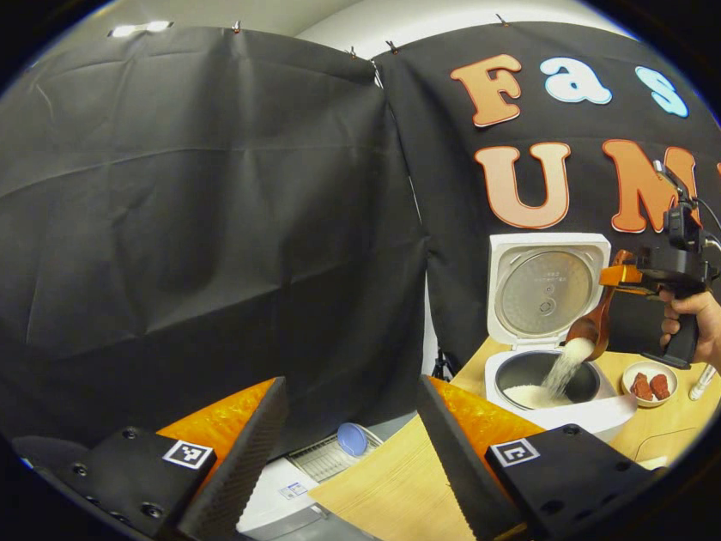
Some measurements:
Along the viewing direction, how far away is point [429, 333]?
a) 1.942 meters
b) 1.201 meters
b
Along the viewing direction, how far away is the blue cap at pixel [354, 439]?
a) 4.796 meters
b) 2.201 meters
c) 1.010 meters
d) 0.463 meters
c
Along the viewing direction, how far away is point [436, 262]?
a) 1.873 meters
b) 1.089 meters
b
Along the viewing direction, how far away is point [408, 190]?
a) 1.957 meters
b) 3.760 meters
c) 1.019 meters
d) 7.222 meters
c
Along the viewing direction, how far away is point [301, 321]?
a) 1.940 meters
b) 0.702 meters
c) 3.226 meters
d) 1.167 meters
b
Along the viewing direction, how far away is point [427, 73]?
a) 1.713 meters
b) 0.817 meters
b
